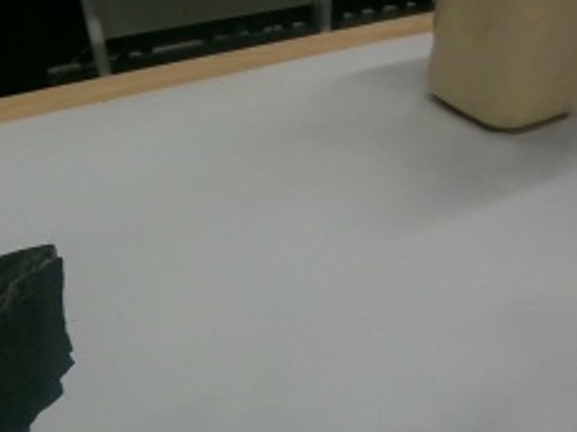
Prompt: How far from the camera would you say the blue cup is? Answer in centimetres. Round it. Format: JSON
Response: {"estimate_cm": null}

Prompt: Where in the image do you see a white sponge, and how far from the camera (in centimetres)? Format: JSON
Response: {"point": null, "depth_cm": null}

